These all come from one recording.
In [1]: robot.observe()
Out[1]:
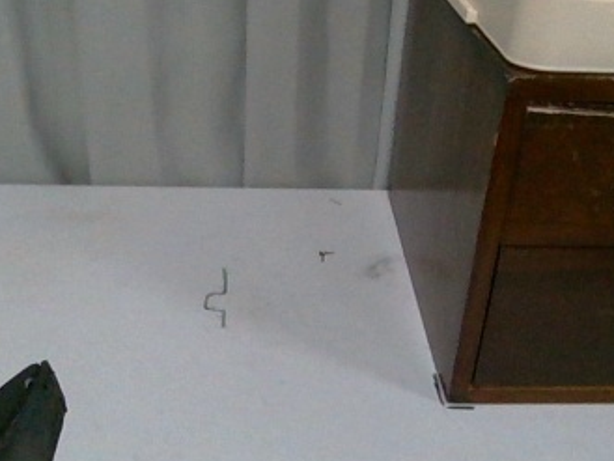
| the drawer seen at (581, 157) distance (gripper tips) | 31.2 cm |
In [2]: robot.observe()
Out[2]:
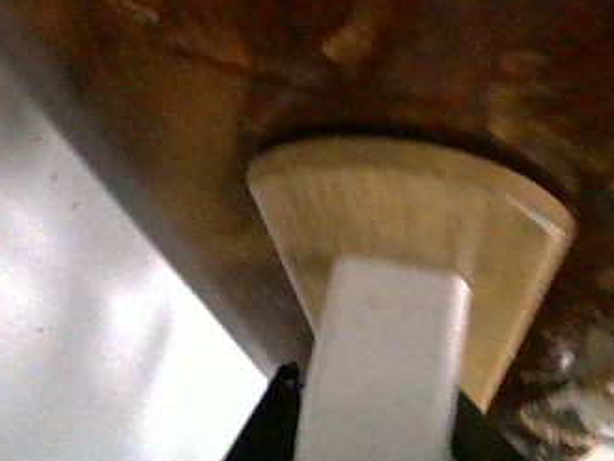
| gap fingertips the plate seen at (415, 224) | 3.8 cm |
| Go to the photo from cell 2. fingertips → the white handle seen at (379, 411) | 2.9 cm |
